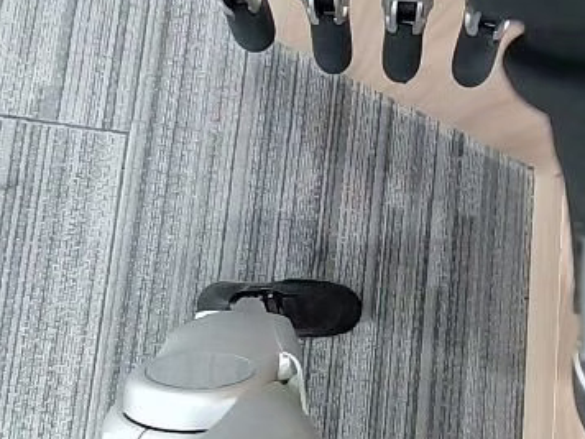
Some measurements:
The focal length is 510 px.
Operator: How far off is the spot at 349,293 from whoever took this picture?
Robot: ~23.9 in
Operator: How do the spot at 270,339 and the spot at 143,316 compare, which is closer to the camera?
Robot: The spot at 270,339
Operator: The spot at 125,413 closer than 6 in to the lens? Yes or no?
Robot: No
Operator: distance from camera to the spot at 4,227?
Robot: ~23.0 in
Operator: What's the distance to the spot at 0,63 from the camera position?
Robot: ~23.2 in
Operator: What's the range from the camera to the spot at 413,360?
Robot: ~24.4 in
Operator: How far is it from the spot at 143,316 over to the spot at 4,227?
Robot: ~6.6 in
